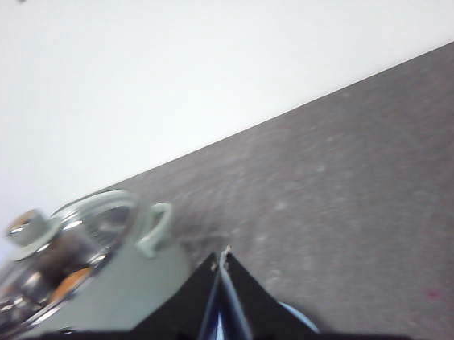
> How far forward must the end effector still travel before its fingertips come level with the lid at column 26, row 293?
0.282m
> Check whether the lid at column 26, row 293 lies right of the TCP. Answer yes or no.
no
